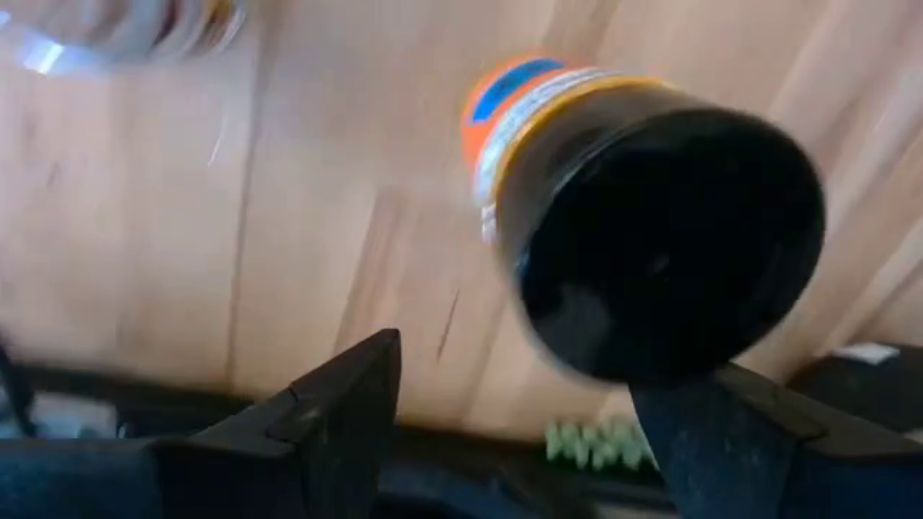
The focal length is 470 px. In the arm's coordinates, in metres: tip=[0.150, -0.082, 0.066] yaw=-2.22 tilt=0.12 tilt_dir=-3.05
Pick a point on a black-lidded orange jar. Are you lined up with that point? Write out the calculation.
Black-lidded orange jar: at (649, 193)
Spot straight below the gripper: (476, 231)
Gap right in the picture ≈ 0.013 m
Gap up in the picture ≈ 0.046 m
Picture right, in the arm's axes = (cos(yaw), sin(yaw)) = (cos(-2.22), sin(-2.22)) = (-0.605, -0.797)
Picture up, in the arm's axes = (-sin(yaw), cos(yaw)) = (0.797, -0.605)
Move = gap right * picture right + gap up * picture up = 0.013 * (-0.605, -0.797) + 0.046 * (0.797, -0.605) = (0.029, -0.038) m
New position = tip + move = (0.150, -0.082) + (0.029, -0.038) = (0.179, -0.120) m
Length of the move = sqrt(0.029^2 + (-0.038)^2) = 0.048 m
Lined up (within 0.02 m)? 0.048 >= 0.02, so no
